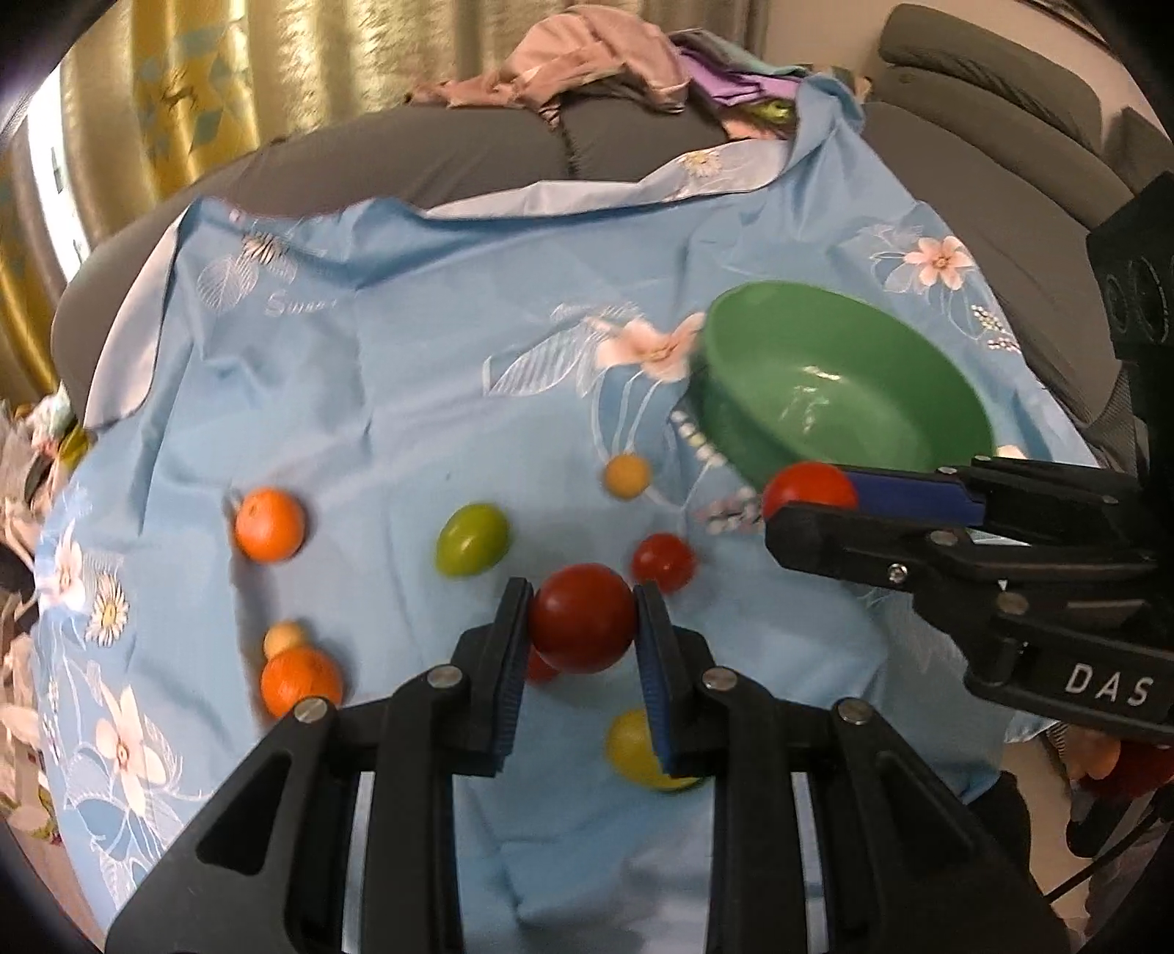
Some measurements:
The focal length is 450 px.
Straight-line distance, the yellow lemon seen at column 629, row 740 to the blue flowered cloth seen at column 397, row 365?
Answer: I get 30.2 cm.
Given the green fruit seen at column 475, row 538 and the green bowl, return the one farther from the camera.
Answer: It would be the green bowl.
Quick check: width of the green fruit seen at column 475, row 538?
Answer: Close to 3.7 cm.
